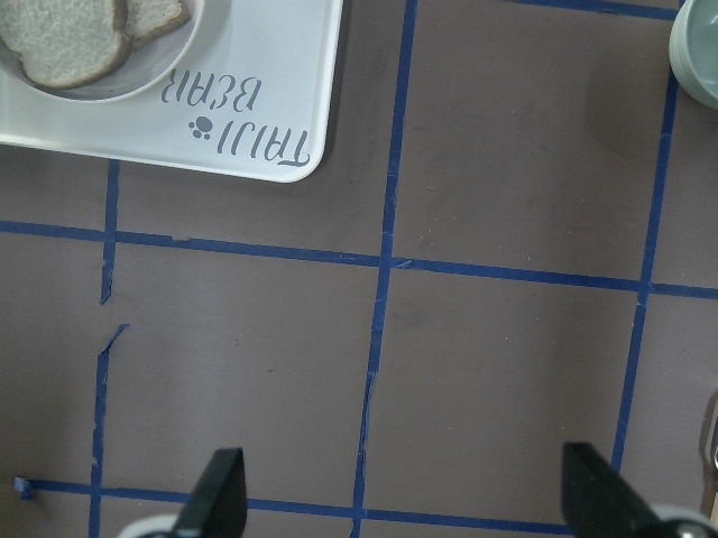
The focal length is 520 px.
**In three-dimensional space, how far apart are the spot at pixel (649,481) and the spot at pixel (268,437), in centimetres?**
Best guess: 36.2 cm.

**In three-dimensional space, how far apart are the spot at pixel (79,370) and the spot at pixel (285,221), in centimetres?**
Best guess: 22.9 cm.

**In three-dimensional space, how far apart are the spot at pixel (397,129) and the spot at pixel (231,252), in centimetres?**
Best guess: 18.3 cm.

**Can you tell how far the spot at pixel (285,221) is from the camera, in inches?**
It's 18.2 in away.

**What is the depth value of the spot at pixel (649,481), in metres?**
The camera is 0.493 m from the spot at pixel (649,481).

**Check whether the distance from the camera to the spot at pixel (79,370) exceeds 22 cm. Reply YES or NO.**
YES

